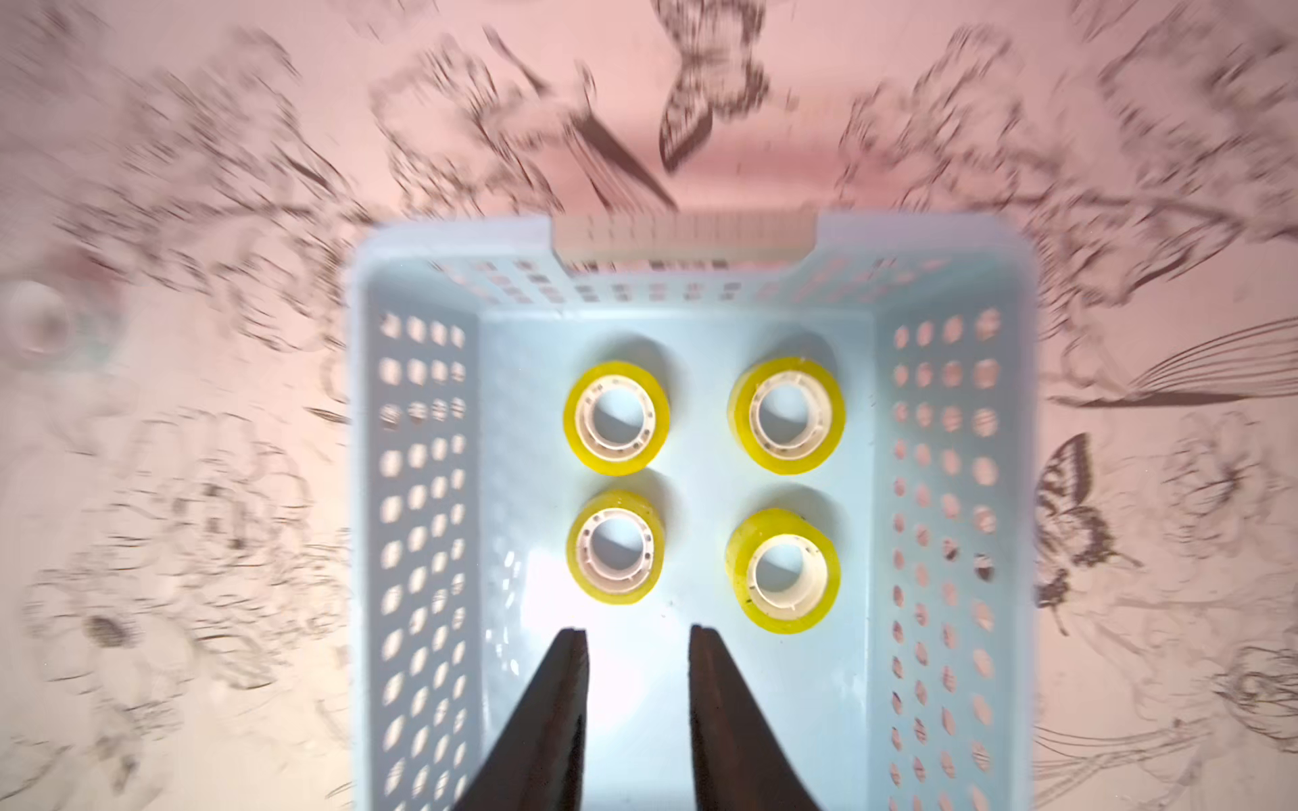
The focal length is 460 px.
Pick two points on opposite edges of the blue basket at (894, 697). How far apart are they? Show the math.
True size ~ 20.9 cm
Edge pixels: (355, 515), (1030, 511)
Size in the image = sqrt((1030 - 355)**2 + (515 - 511)**2) = 675 px
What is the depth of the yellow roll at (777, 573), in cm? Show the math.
True size ~ 4.8 cm
Edge pixels: (735, 593), (833, 547)
Size in the image = sqrt((833 - 735)**2 + (593 - 547)**2) = 108 px
Depth = focal length * true size / size in the image = 460 * 4.8 / 108 = 20.4 cm
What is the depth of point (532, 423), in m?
0.226
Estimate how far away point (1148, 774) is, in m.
0.217
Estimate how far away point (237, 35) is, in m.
0.225
